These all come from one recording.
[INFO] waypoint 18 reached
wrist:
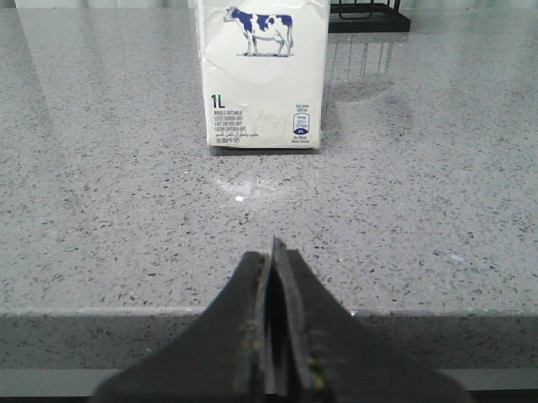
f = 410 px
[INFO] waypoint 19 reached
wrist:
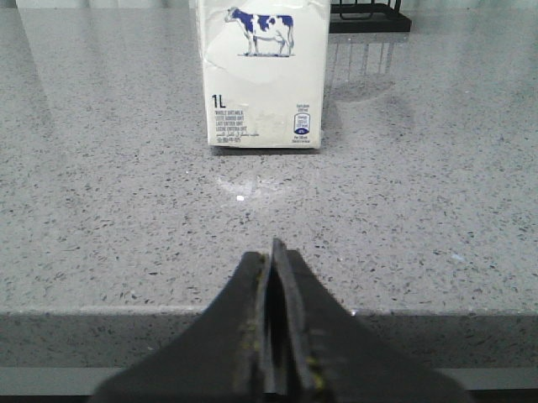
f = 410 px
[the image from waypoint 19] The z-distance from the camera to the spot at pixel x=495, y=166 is 10.4 inches.
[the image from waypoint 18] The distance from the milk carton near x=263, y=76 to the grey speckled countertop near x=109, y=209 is 4.6 inches.
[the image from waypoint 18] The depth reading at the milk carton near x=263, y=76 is 9.7 inches.
